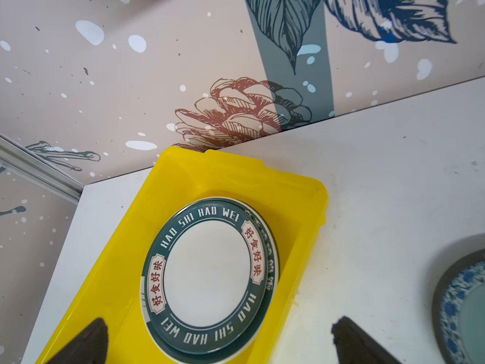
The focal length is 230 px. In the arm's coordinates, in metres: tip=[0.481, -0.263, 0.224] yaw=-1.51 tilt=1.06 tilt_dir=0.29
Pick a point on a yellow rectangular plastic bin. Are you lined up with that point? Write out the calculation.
Yellow rectangular plastic bin: pixel (300, 196)
Going straight down, the gripper lands at: (275, 337)
Offset right in the image ~ 0.041 m
Offset up in the image ~ 0.120 m
Image right, in the arm's axes = (cos(yaw), sin(yaw)) = (cos(-1.51), sin(-1.51)) = (0.061, -0.998)
Image up, in the arm's axes = (-sin(yaw), cos(yaw)) = (0.998, 0.061)
Move = offset right * image right + offset up * image up = 0.041 * (0.061, -0.998) + 0.120 * (0.998, 0.061) = (0.122, -0.034) m
New position = tip + move = (0.481, -0.263) + (0.122, -0.034) = (0.603, -0.297) m
Length of the move = sqrt(0.122**2 + (-0.034)**2) = 0.127 m
Lined up (within 0.02 m)? 0.127 >= 0.02, so no
